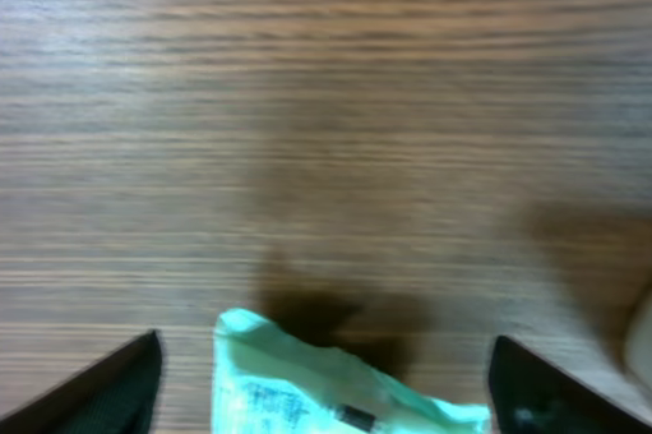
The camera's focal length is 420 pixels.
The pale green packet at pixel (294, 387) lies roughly 2 cm from the fingertips.
